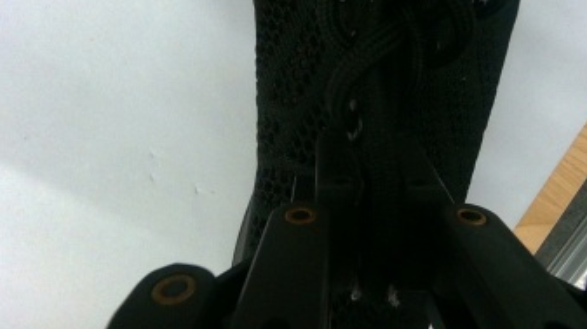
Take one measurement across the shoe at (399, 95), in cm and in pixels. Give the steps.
Real span ~ 7.7 cm
Opposite edges: (258, 91), (493, 99)
Span in the image = sqrt((493 - 258)**2 + (99 - 91)**2) = 235 px
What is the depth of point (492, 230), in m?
0.069
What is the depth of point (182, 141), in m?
0.165
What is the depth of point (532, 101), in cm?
17.7
